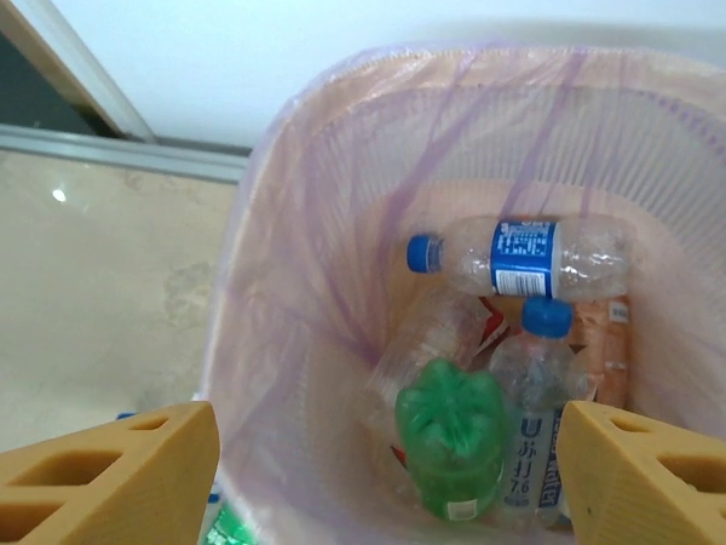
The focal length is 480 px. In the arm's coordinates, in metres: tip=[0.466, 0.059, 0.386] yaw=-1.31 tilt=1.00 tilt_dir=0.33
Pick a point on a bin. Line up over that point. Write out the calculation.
Bin: pixel (303, 182)
Going straight down, the gripper lands at: (425, 493)
Gap right in the picture ≈ -0.057 m
Gap up in the picture ≈ 0.144 m
Picture right, in the arm's axes = (cos(yaw), sin(yaw)) = (cos(-1.31), sin(-1.31)) = (0.258, -0.966)
Picture up, in the arm's axes = (-sin(yaw), cos(yaw)) = (0.966, 0.258)
Move = gap right * picture right + gap up * picture up = -0.057 * (0.258, -0.966) + 0.144 * (0.966, 0.258) = (0.124, 0.092) m
Target = tip + move = (0.466, 0.059) + (0.124, 0.092) = (0.590, 0.151) m
Length of the move = sqrt(0.124^2 + 0.092^2) = 0.154 m
Lined up before the move (within 0.02 m)? 0.154 >= 0.02, so no
